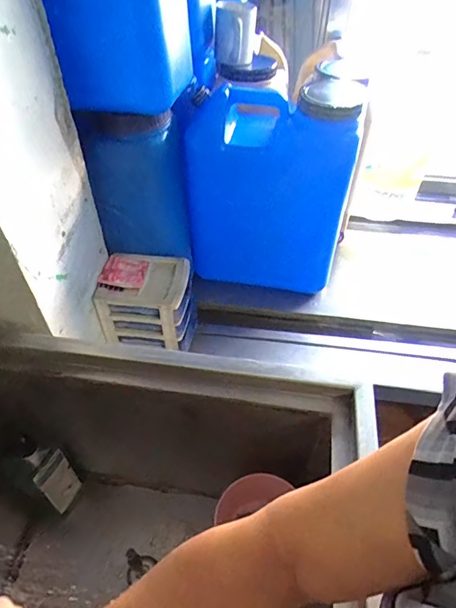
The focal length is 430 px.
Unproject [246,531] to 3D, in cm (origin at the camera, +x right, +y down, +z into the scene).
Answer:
(1.4, 17.4, 33.2)

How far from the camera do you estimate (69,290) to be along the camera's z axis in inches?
28.83

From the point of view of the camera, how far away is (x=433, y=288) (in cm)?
139.6

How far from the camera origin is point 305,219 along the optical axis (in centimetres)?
99.4

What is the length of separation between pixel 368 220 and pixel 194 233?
698 mm

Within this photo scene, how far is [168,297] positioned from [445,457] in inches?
26.31

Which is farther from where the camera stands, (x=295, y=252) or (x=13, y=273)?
(x=295, y=252)

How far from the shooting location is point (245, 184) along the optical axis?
3.024 ft

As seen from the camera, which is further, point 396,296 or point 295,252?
point 396,296

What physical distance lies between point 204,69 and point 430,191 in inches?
36.68

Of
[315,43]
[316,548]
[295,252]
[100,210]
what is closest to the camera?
[316,548]

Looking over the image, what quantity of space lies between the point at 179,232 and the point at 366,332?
51.8 cm

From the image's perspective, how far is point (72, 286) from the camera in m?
0.744

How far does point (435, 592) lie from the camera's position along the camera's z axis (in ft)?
0.806

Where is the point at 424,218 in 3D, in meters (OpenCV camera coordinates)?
(0.652, -0.282, 1.438)

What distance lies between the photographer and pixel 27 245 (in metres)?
0.587

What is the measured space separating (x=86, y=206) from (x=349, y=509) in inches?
26.11

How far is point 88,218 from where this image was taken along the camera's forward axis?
784mm

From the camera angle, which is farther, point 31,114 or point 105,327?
point 105,327

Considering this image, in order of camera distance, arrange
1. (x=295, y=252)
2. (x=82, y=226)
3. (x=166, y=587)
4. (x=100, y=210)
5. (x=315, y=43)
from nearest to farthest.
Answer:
1. (x=166, y=587)
2. (x=82, y=226)
3. (x=100, y=210)
4. (x=295, y=252)
5. (x=315, y=43)

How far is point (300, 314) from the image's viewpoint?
1.050 meters

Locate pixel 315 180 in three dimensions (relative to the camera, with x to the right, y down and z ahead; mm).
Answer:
(186, -262, 921)

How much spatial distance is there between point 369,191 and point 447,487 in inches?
46.74
